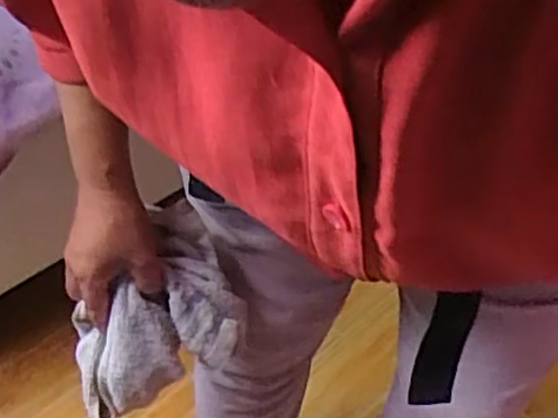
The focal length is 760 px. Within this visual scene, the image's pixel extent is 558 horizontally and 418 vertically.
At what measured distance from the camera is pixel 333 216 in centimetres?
30.6

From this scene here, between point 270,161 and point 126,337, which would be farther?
point 126,337

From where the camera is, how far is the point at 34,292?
132.5 cm

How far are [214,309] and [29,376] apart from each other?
701 mm

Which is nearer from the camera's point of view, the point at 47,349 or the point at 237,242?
the point at 237,242

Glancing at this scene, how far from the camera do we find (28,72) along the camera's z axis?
3.260 ft

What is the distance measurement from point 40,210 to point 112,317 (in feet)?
2.350

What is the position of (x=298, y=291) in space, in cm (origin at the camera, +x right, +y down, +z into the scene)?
(1.8, 7.7, 70.7)

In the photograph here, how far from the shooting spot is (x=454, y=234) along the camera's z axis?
11.60 inches

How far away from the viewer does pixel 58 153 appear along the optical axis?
1.300 metres

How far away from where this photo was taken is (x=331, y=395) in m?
1.233

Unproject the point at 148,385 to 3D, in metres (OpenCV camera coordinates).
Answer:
(-0.113, 0.153, 0.648)

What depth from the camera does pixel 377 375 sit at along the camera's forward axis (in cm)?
127.9

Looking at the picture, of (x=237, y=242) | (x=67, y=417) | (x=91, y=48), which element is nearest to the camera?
(x=91, y=48)

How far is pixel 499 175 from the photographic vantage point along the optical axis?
264 millimetres

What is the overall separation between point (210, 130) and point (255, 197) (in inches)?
1.47

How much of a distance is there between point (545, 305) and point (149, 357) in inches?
12.73

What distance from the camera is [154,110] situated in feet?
1.058

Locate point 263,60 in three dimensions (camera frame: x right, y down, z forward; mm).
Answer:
(-5, -52, 268)

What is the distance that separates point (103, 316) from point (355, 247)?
0.351 m

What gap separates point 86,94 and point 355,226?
11.97 inches

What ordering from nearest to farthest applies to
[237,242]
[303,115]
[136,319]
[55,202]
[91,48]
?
[303,115] → [91,48] → [136,319] → [237,242] → [55,202]

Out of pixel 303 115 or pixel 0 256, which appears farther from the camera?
pixel 0 256
